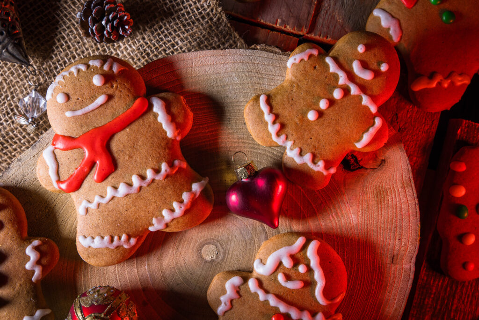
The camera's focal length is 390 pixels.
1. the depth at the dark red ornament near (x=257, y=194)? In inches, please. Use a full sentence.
The dark red ornament near (x=257, y=194) has a depth from the camera of 7.1 in.
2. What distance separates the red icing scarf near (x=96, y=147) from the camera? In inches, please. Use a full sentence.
The range from the camera to the red icing scarf near (x=96, y=147) is 7.1 in.
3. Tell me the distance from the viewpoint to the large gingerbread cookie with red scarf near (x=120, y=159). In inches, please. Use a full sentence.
The large gingerbread cookie with red scarf near (x=120, y=159) is at a depth of 7.1 in.
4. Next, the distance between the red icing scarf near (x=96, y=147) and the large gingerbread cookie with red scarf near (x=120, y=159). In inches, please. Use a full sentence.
distance from the red icing scarf near (x=96, y=147) to the large gingerbread cookie with red scarf near (x=120, y=159) is roughly 0.5 in
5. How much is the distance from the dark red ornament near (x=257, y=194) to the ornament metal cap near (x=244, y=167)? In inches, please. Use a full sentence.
The actual distance between the dark red ornament near (x=257, y=194) and the ornament metal cap near (x=244, y=167) is close to 0.5 in.
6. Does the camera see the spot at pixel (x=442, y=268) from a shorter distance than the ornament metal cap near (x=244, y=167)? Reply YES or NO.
NO
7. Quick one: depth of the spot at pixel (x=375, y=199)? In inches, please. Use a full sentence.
Measured from the camera, the spot at pixel (x=375, y=199) is 7.9 in away.
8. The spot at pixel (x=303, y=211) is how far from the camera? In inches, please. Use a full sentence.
The depth of the spot at pixel (x=303, y=211) is 7.9 in.
